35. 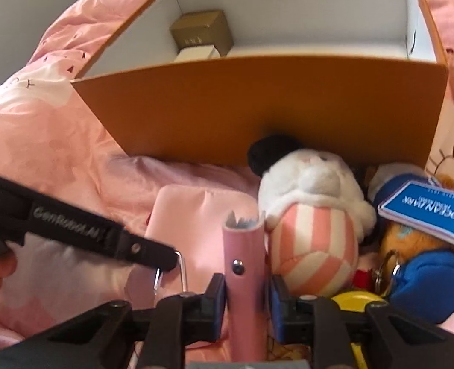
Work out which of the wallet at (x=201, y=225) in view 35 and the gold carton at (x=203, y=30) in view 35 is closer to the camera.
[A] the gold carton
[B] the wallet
B
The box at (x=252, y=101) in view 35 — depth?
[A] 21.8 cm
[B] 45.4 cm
A
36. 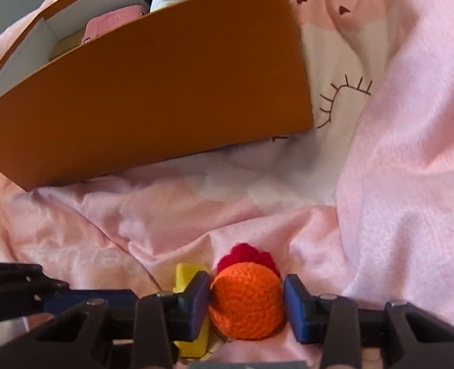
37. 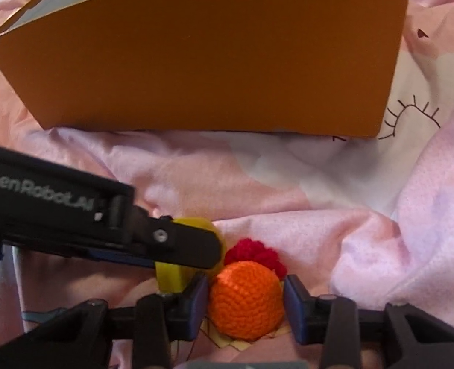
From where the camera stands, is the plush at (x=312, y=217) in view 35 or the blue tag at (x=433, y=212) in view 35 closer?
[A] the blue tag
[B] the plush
A
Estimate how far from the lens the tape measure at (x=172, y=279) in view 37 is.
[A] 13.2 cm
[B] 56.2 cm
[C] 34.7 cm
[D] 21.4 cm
A
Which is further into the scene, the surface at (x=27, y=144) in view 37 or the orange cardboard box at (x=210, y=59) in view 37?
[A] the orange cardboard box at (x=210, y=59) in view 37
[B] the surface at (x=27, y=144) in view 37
B
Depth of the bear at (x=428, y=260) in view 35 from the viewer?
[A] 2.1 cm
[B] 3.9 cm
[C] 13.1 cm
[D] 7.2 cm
C
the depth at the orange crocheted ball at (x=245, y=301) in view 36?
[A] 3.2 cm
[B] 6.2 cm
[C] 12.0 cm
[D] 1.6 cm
C
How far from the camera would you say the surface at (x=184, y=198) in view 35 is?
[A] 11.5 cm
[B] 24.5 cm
B
